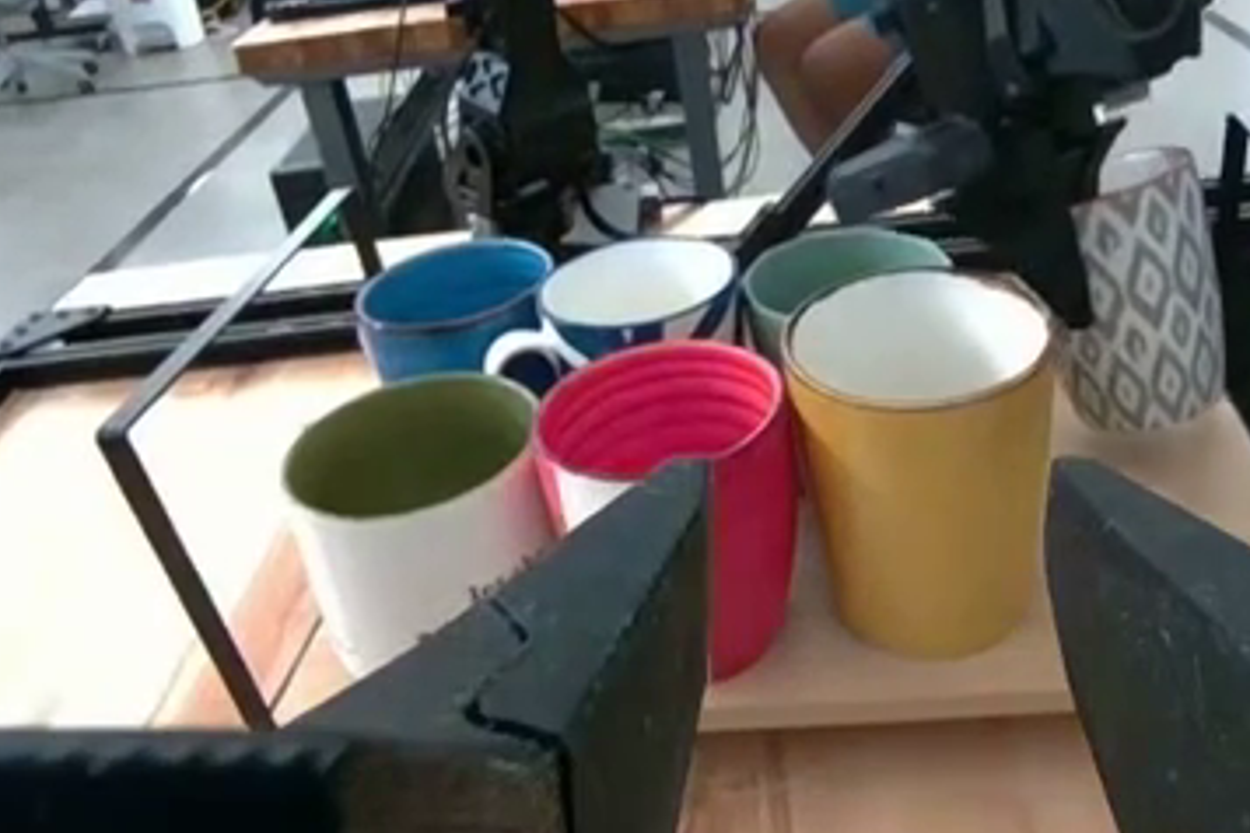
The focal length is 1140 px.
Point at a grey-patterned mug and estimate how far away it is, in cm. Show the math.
Position in the image: (1146, 376)
Opposite edges: (1144, 152), (1144, 428)
Span in the image = 428 − 152 = 276 px
Real span ≈ 11.7 cm
Distance from the camera = focal length × real span / span in the image = 1140 × 11.7 / 276 = 48.3 cm
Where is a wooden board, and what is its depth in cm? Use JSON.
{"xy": [656, 5], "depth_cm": 170.8}
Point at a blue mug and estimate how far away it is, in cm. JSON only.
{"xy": [407, 334], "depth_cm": 46.8}
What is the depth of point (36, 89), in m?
5.115
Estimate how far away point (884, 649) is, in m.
0.423
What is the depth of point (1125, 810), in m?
0.088
